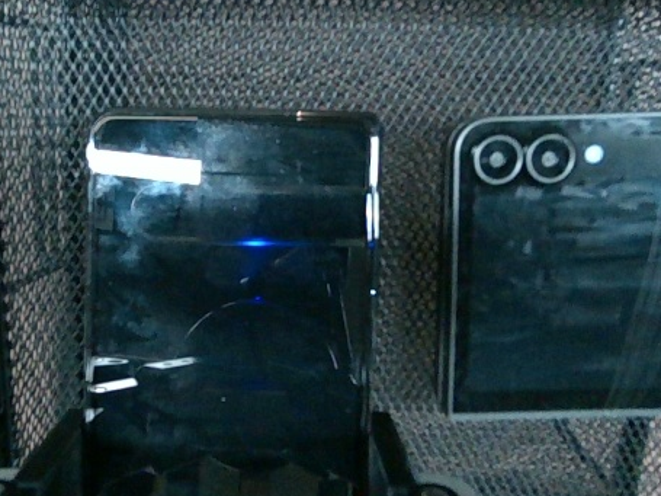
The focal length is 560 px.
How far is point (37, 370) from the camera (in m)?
0.200
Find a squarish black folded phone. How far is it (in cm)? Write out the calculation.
Position in the image: (590, 265)
Edge pixels: (586, 115), (586, 415)
Size in the image = 415 − 115 = 300 px
True size ≈ 8.2 cm
Distance from the camera = focal length × true size ÷ size in the image = 560 × 8.2 ÷ 300 = 15.3 cm
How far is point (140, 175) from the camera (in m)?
0.146
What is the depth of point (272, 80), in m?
0.260
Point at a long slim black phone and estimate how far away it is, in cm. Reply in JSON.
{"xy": [231, 300], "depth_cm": 14.3}
